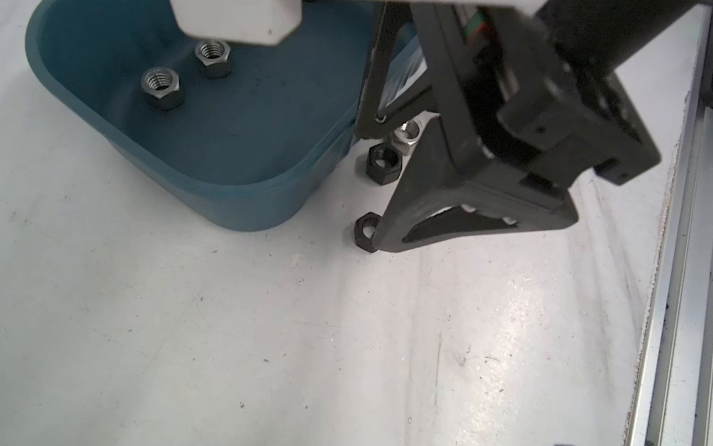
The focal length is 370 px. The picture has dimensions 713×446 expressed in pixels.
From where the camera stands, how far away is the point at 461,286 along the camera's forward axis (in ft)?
0.788

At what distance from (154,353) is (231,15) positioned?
16.9 centimetres

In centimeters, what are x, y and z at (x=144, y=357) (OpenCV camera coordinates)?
(-11.1, 6.7, 19.2)

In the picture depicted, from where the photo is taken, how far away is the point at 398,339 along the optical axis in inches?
8.61

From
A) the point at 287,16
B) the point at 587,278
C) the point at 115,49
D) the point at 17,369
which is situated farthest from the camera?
the point at 587,278

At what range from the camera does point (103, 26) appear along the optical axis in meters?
0.221

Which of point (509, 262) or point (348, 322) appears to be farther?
point (509, 262)

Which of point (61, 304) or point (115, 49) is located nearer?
point (61, 304)

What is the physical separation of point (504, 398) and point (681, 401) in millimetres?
125

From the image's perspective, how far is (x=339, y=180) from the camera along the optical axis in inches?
10.07

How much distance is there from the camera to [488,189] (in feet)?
0.360

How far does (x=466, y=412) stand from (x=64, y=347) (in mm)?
219

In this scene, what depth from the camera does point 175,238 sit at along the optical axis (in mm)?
220

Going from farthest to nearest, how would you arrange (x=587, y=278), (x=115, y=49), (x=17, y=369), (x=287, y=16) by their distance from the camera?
1. (x=587, y=278)
2. (x=115, y=49)
3. (x=17, y=369)
4. (x=287, y=16)

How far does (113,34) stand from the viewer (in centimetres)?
22.7

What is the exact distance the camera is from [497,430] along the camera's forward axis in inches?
8.19

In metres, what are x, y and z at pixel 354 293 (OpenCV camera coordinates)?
(-0.001, 0.041, 0.225)

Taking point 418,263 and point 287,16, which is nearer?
point 287,16

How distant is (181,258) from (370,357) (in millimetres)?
123

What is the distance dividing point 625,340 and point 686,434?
61mm

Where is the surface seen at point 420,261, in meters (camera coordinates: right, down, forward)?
(0.042, 0.024, 0.242)

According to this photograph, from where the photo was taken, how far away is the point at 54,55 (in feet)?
0.625

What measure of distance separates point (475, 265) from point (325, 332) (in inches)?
4.28
